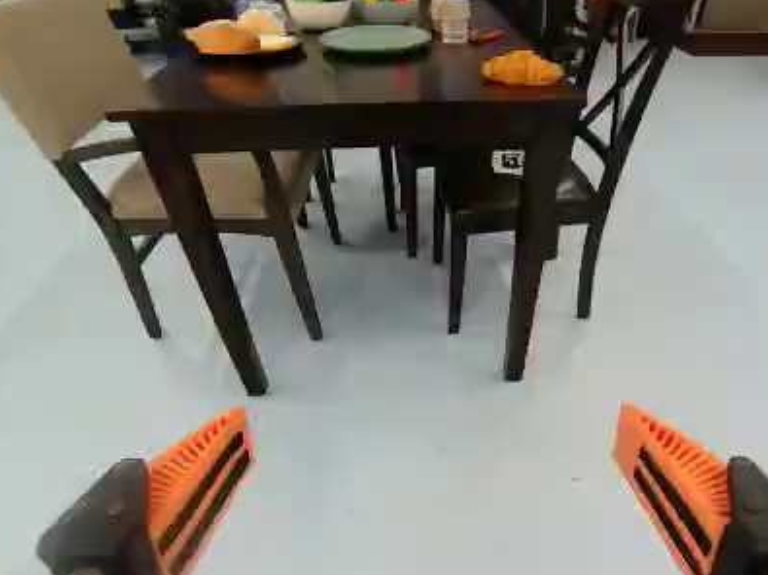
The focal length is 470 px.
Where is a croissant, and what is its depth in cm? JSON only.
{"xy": [518, 68], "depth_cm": 78.9}
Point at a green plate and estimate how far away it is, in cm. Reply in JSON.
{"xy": [358, 39], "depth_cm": 102.4}
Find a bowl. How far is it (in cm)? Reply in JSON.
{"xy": [314, 16], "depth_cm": 111.4}
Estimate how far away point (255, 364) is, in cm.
111.0
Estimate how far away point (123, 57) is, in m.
1.198
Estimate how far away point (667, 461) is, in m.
0.145
